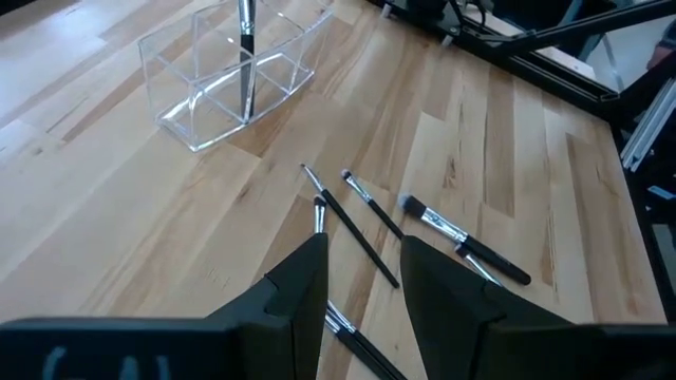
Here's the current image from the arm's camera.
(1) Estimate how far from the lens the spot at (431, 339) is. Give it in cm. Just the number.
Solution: 8.2
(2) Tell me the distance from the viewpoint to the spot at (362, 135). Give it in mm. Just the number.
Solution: 371
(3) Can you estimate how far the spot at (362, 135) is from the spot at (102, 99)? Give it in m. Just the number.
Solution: 0.245
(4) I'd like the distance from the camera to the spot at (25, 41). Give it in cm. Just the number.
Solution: 30.6
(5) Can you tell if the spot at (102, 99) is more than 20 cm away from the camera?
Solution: Yes
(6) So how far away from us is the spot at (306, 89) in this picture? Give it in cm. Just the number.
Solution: 38.5
